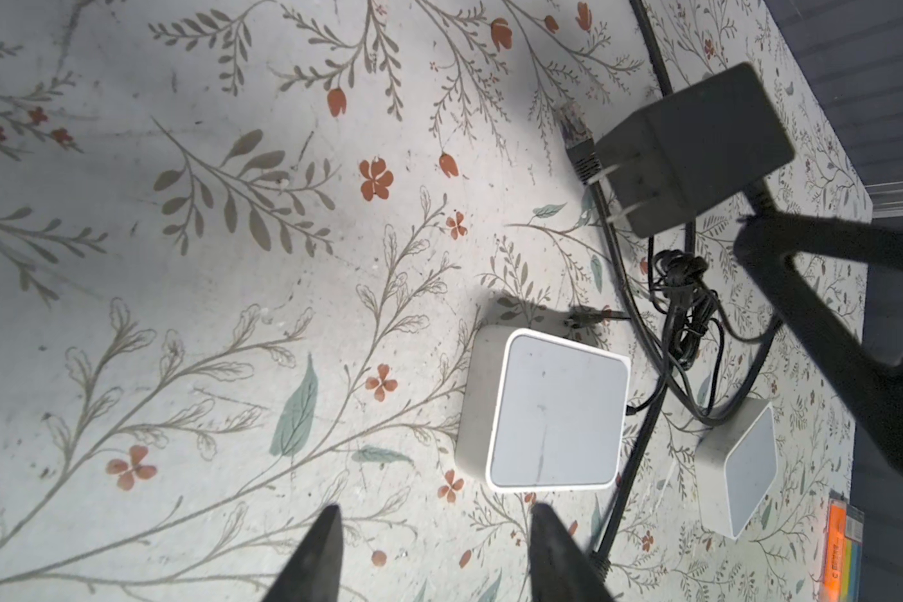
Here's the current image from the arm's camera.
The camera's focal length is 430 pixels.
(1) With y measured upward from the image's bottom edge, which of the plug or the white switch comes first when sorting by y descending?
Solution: The plug
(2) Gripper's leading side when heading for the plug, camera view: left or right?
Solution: Right
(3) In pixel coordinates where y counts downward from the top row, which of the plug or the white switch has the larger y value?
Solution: The white switch
